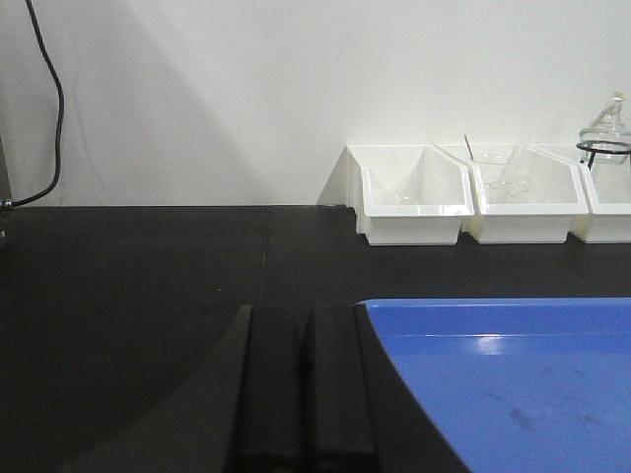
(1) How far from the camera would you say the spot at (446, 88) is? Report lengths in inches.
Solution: 33.2 inches.
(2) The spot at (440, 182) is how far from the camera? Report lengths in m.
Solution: 0.761 metres.
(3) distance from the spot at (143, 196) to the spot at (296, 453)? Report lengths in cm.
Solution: 83.1 centimetres.
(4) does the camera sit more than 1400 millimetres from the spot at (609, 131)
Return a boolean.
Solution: False
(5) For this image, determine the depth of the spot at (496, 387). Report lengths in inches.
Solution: 16.0 inches.
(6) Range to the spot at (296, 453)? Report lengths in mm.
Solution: 72 millimetres.
